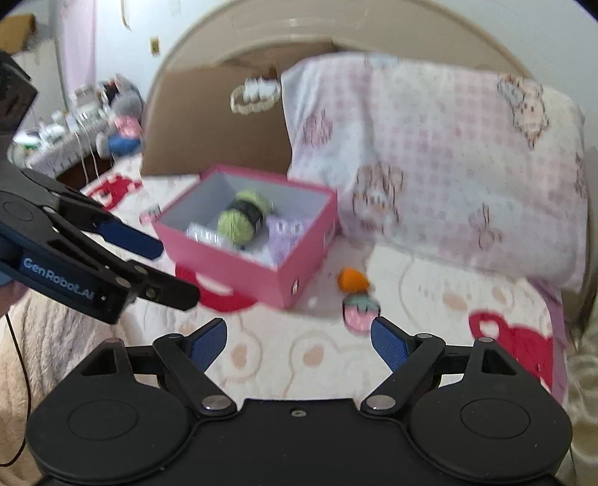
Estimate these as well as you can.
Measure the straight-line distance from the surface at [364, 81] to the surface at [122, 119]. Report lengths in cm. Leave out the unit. 121.5
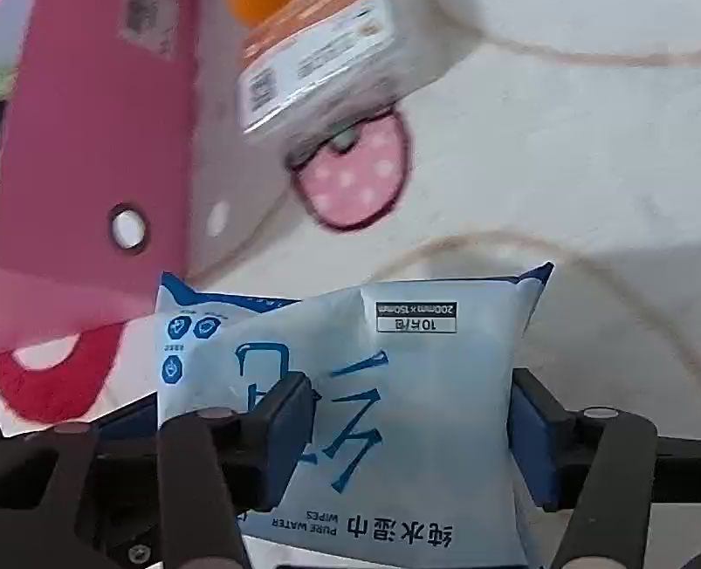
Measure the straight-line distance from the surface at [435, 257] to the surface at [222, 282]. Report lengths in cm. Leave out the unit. 11.6
